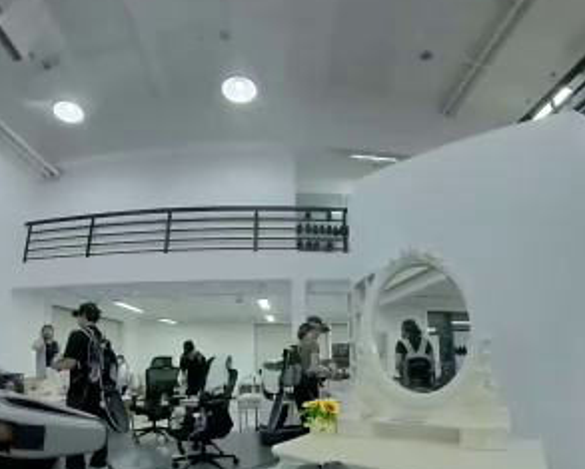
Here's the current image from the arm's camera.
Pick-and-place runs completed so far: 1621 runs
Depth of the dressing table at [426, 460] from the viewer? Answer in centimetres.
73.3
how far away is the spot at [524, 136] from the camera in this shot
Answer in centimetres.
126.1
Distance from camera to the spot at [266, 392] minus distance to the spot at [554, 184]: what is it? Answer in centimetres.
215.1
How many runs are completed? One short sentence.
1621 runs have been completed so far.
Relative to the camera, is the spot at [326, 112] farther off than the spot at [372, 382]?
Yes
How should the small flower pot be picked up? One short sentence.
Grip the pot gently by its sides and keep it upright, without squeezing the flowers.
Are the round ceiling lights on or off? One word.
On
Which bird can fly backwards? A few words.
The hummingbird
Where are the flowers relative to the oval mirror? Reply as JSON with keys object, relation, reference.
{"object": "flowers", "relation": "next to", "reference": "oval mirror"}
